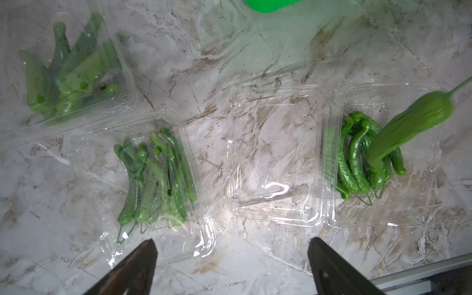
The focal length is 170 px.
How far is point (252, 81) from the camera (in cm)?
23.8
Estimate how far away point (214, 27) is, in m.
0.227
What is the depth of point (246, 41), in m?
0.231
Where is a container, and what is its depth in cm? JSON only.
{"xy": [187, 241], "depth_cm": 26.7}
